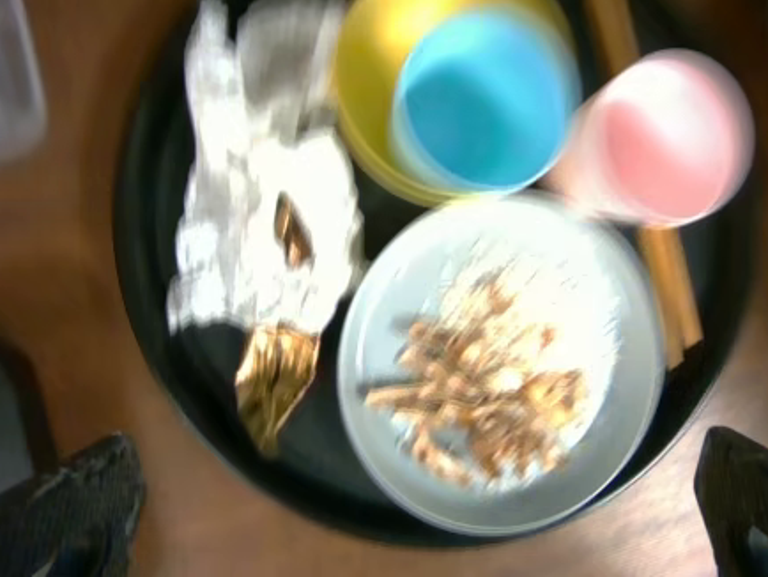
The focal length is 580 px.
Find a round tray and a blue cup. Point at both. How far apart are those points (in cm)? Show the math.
Round tray: pixel (314, 478), depth ≈ 31.3 cm
Blue cup: pixel (487, 89), depth ≈ 29.2 cm
Gap across the image ≈ 22.6 cm
Depth gap = 31.3 - 29.2 = 2.1 cm
Distance = √(gap across the image² + depth gap²) = √(22.6² + 2.1²) = 22.7 cm
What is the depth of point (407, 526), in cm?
31.7
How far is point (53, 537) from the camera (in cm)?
7.3
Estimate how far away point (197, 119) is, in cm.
25.4
